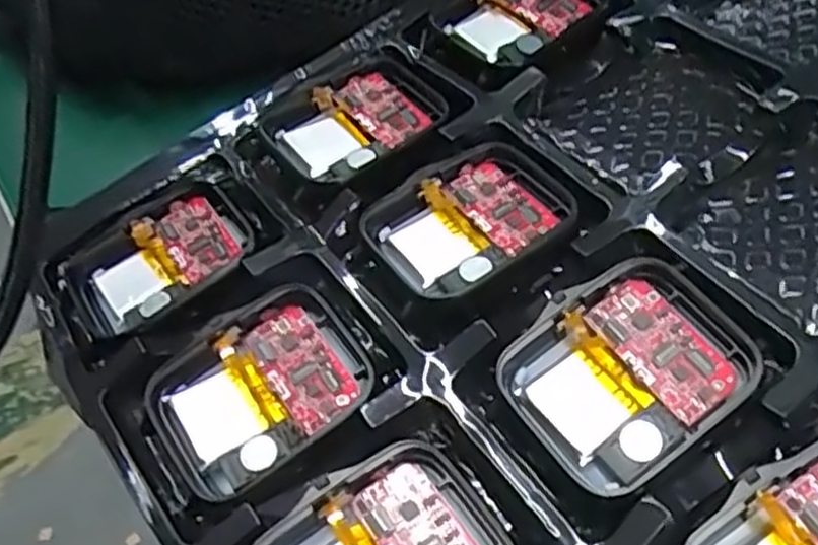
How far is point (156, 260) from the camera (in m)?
0.180
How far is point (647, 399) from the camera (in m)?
0.143
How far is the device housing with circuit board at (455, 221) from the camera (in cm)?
17.5
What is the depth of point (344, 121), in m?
0.194
